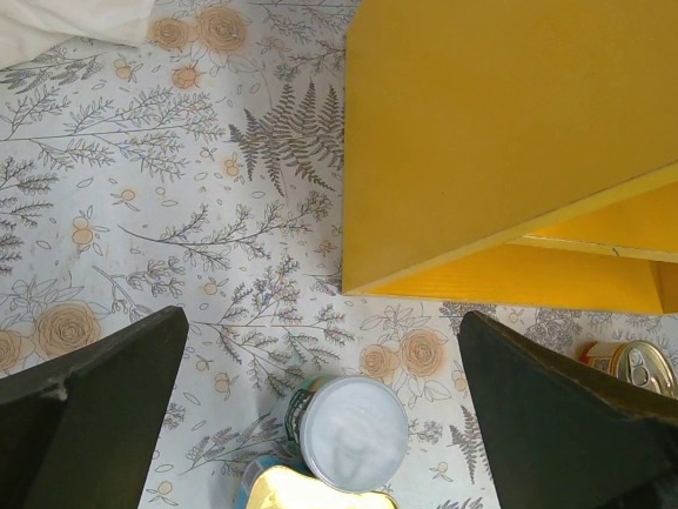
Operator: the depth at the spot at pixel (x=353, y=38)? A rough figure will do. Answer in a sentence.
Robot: It's roughly 39 cm from the lens.
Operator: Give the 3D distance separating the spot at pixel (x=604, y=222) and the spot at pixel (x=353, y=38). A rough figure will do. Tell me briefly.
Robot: Close to 27 cm.
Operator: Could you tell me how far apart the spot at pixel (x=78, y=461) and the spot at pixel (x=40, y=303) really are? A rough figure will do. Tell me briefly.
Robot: Around 25 cm, point to point.
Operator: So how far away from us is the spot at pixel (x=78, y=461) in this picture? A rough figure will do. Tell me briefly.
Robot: 9 cm, roughly.
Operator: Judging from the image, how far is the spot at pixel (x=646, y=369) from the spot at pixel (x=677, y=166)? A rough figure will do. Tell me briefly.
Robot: Approximately 35 cm.
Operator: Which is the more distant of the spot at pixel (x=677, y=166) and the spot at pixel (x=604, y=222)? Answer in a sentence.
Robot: My answer is the spot at pixel (x=604, y=222).
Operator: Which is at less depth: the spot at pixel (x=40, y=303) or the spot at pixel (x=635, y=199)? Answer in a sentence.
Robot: The closer one is the spot at pixel (x=635, y=199).
